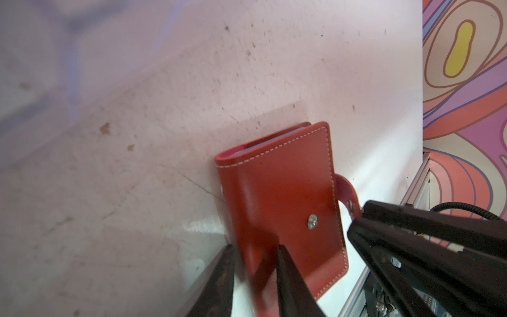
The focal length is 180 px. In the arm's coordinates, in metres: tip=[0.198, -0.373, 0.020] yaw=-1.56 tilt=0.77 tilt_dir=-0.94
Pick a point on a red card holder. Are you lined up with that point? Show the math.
Red card holder: at (282, 185)
Spot straight below the gripper: (254, 258)
Error right in the image: about 0.012 m
Error up in the image: about 0.036 m
Image right, in the arm's axes = (cos(yaw), sin(yaw)) = (cos(-1.56), sin(-1.56)) = (0.011, -1.000)
Image up, in the arm's axes = (-sin(yaw), cos(yaw)) = (1.000, 0.011)
Move = error right * image right + error up * image up = 0.012 * (0.011, -1.000) + 0.036 * (1.000, 0.011) = (0.036, -0.012) m
New position = tip + move = (0.198, -0.373) + (0.036, -0.012) = (0.234, -0.385) m
Length of the move = sqrt(0.036^2 + (-0.012)^2) = 0.038 m
Lined up (within 0.02 m)? 0.038 >= 0.02, so no
